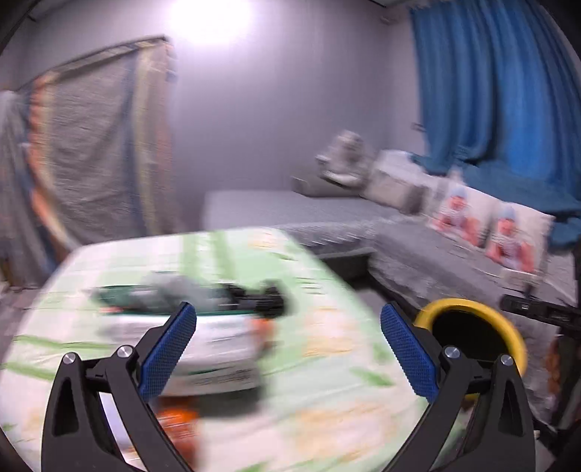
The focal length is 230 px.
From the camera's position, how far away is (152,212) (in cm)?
122.2

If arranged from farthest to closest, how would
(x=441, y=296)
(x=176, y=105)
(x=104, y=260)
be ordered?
1. (x=176, y=105)
2. (x=441, y=296)
3. (x=104, y=260)

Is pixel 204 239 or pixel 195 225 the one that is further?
pixel 195 225

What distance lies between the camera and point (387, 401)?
199mm

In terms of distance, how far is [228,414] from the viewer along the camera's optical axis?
0.186 m

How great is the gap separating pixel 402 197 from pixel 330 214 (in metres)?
0.657

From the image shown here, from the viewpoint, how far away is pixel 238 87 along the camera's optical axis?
1.577 meters

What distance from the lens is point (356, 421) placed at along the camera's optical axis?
180 mm

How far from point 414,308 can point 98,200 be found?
191.4cm

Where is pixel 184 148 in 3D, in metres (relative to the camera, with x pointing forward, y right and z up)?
(1.609, -0.849, 0.709)

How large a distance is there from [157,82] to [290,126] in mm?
1198

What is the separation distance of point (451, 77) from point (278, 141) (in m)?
1.725

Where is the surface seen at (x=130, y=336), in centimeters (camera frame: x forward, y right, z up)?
(16.7, -15.6, -9.8)

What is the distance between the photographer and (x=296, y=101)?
179.2 centimetres

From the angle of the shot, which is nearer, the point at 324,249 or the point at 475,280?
the point at 475,280

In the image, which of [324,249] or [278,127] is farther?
[278,127]

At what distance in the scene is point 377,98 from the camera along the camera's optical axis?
2.050 meters

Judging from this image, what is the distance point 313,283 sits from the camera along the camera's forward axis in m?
0.445

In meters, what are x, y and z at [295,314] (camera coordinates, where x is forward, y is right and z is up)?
(0.359, 0.008, -0.128)

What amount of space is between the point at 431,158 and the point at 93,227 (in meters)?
2.550

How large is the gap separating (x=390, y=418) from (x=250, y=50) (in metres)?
2.267

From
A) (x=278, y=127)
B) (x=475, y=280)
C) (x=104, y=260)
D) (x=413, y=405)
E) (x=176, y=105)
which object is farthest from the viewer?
(x=278, y=127)

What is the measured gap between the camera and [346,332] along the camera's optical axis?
0.316 metres
